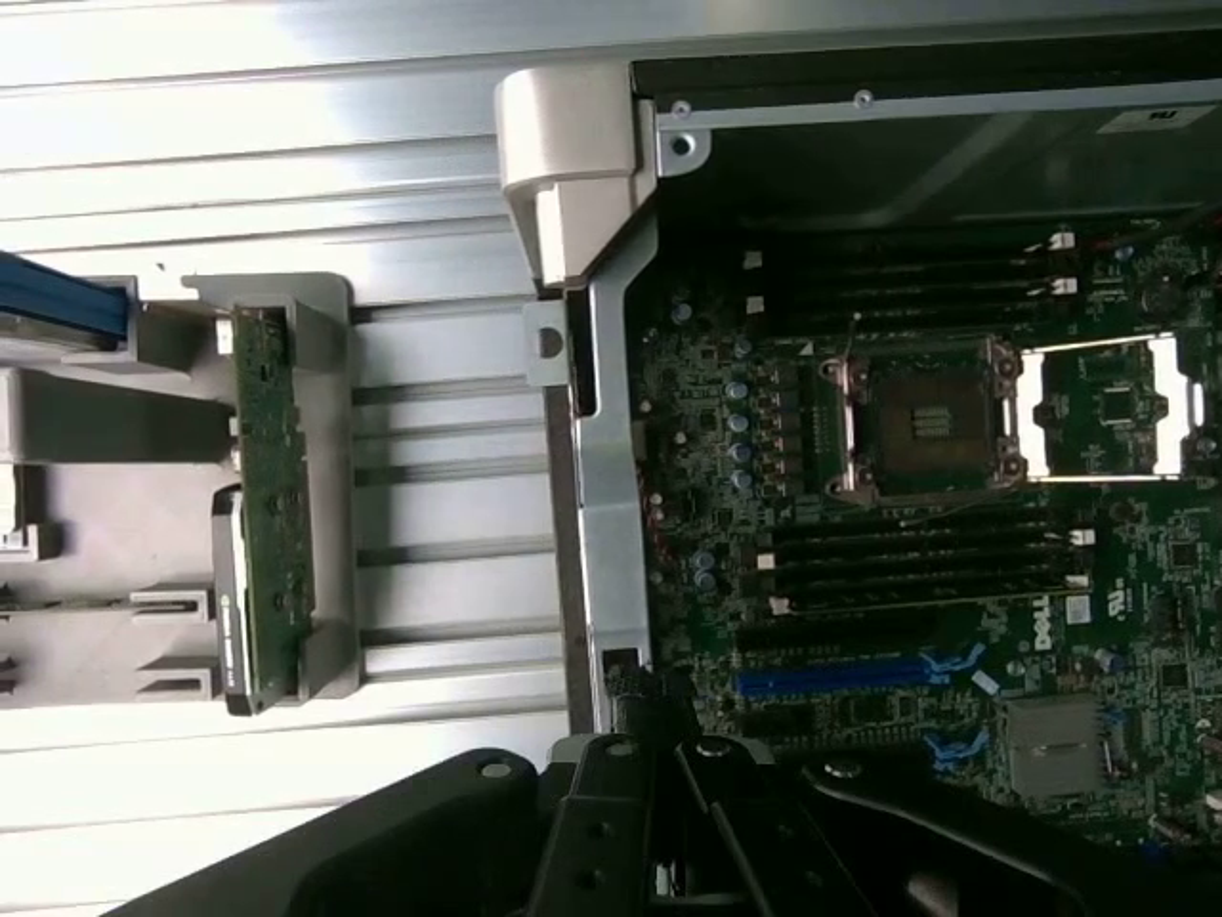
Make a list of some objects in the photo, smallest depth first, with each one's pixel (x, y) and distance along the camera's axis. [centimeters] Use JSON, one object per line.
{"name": "blue plastic part", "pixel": [31, 291], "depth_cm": 26.8}
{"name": "green circuit board", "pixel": [279, 591], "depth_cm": 31.2}
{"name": "blue plastic part", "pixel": [946, 755], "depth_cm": 34.8}
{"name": "green computer motherboard", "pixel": [949, 503], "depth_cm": 35.3}
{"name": "blue plastic part", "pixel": [905, 671], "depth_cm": 35.3}
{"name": "blue plastic part", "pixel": [1152, 851], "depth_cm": 36.1}

